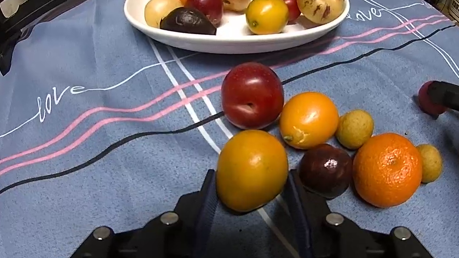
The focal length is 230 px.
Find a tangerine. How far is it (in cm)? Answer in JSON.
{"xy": [387, 169], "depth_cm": 10.8}
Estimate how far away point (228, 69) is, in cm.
18.6
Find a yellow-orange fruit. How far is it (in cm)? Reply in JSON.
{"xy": [252, 170], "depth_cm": 10.3}
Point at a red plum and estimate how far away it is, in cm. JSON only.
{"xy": [252, 95], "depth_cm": 13.1}
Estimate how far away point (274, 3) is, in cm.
18.0
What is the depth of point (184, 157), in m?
0.133
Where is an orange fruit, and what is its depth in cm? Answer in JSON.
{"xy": [308, 119], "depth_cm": 12.8}
